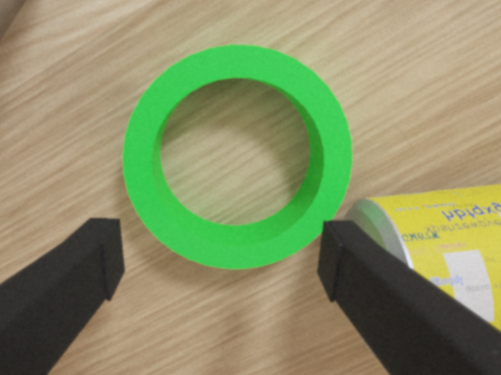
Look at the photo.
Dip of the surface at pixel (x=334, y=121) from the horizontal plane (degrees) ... 0
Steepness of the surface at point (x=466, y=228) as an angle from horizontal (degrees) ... 59
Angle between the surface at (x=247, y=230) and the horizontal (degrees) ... 90
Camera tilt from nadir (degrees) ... 18
